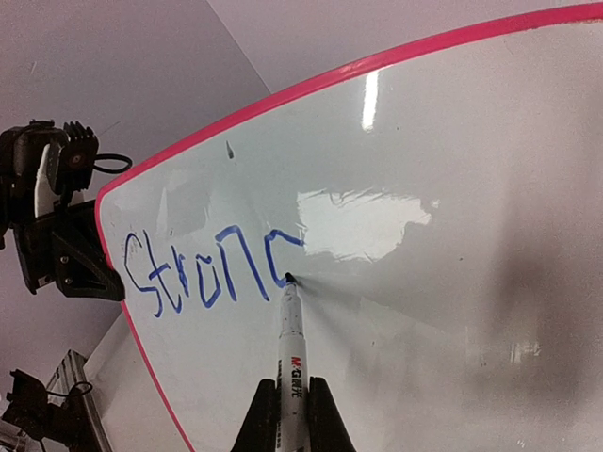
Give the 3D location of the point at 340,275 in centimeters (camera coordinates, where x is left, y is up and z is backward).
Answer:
(-1.8, -2.0, -12.8)

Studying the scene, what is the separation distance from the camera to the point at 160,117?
60.0 cm

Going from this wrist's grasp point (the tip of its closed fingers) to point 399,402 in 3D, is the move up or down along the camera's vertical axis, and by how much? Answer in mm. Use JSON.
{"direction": "down", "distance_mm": 28}

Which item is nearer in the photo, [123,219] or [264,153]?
[264,153]

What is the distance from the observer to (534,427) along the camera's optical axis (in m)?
0.097

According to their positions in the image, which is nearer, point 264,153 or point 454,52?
point 454,52

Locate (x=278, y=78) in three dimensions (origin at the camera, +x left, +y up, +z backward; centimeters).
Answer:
(3.8, 34.4, -70.4)

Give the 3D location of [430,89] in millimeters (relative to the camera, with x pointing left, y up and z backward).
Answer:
(-45, 46, -96)

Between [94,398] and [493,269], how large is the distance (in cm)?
63.0

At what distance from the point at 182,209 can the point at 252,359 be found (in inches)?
3.45

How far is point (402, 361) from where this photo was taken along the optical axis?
12.2 centimetres

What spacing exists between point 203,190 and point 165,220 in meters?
0.036

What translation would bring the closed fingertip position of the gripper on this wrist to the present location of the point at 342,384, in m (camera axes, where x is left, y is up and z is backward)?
(-0.020, -0.023, -0.045)

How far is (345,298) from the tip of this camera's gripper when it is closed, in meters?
0.045

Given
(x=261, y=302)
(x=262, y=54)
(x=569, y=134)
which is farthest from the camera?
(x=262, y=54)

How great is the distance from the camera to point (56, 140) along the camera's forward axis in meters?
0.185

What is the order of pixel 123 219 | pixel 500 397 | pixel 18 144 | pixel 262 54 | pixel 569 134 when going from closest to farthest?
1. pixel 569 134
2. pixel 500 397
3. pixel 123 219
4. pixel 18 144
5. pixel 262 54

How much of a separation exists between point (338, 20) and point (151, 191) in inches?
18.61

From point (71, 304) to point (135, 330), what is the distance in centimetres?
46.4

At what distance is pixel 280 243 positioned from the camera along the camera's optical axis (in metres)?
0.138

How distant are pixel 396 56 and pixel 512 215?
2.63 inches

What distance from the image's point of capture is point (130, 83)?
54.1 cm

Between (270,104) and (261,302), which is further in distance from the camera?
(261,302)

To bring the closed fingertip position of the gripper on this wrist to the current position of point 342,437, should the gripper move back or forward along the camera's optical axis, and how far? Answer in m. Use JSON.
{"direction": "back", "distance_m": 0.030}

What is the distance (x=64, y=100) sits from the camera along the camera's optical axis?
463mm

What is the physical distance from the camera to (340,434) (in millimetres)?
64

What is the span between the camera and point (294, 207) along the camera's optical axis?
0.431 ft
